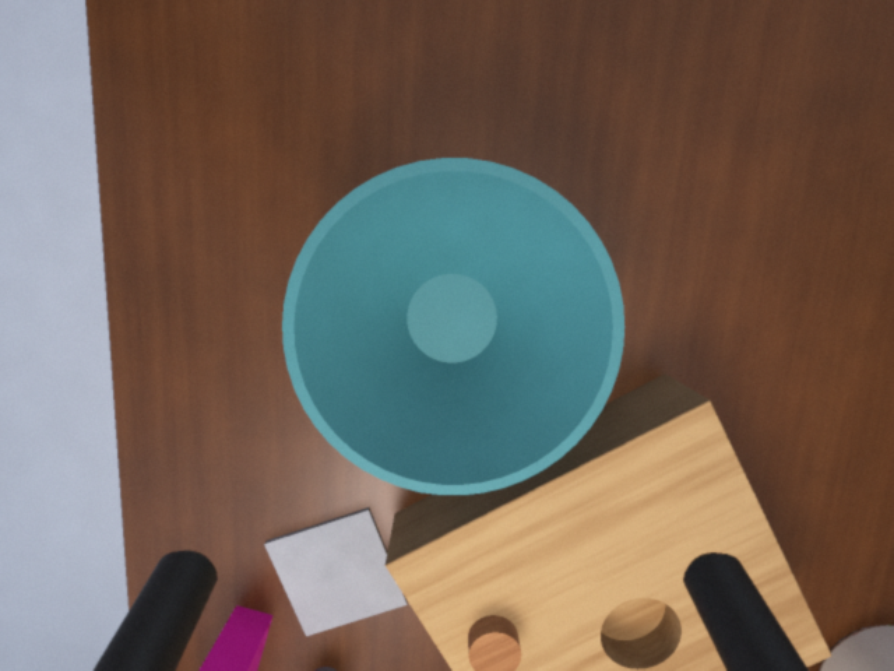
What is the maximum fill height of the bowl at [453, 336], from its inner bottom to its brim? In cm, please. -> 5.1
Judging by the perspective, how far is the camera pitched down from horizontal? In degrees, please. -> 80
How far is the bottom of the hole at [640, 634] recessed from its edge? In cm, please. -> 1.8
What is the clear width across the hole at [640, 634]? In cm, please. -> 3.9
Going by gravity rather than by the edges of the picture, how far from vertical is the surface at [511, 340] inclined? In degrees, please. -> 41
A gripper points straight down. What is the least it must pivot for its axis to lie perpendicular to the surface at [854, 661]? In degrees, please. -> 90
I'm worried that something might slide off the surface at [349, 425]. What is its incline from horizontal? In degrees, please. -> 51
